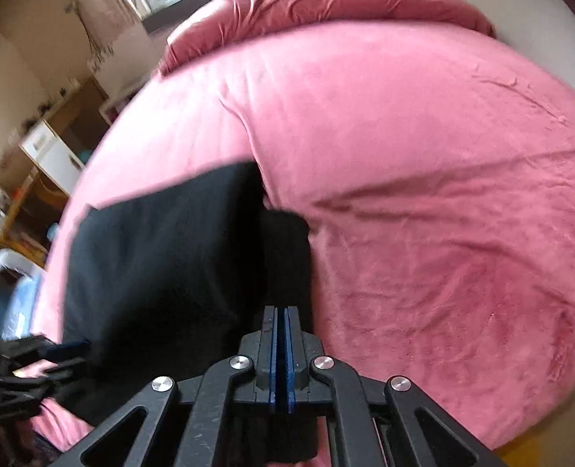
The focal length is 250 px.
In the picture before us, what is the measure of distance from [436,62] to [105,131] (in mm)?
2308

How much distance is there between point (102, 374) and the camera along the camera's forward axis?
0.484ft

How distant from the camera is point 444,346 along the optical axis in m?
0.14

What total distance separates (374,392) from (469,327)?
0.455ft

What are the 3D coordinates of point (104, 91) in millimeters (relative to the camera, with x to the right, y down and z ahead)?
(-1446, -1176, 1343)

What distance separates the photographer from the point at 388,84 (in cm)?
32.0

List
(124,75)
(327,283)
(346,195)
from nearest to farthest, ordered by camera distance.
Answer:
(327,283), (346,195), (124,75)

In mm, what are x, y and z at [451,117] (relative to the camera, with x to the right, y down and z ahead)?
(220, -158, 253)

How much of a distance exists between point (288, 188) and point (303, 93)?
210 mm

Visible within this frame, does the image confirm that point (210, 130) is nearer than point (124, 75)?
Yes

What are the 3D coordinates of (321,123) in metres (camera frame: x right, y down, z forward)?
(0.044, -0.139, 0.290)

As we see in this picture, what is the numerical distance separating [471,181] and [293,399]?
25.5 centimetres

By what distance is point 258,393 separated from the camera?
62 millimetres

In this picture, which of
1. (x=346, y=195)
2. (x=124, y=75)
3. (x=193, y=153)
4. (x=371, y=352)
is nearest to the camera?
(x=371, y=352)

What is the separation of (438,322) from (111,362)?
0.26m

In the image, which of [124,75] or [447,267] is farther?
[124,75]

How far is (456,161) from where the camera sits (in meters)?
0.21

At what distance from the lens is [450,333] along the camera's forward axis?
0.14 metres

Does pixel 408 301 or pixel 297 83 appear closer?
pixel 408 301

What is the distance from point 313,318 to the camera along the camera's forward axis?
0.582 ft

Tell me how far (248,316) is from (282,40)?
0.83 m

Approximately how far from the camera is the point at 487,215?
178 mm

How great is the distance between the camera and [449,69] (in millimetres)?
330
